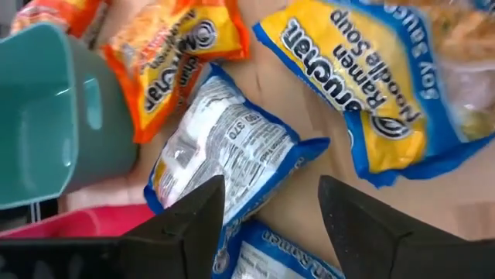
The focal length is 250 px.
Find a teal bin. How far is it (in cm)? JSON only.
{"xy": [57, 142], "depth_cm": 30.5}
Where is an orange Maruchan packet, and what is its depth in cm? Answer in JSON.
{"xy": [76, 15], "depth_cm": 27.0}
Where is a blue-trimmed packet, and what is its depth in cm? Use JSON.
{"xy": [272, 259], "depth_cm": 16.9}
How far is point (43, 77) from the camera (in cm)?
26.6
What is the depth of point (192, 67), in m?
0.200
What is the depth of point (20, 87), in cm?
27.8
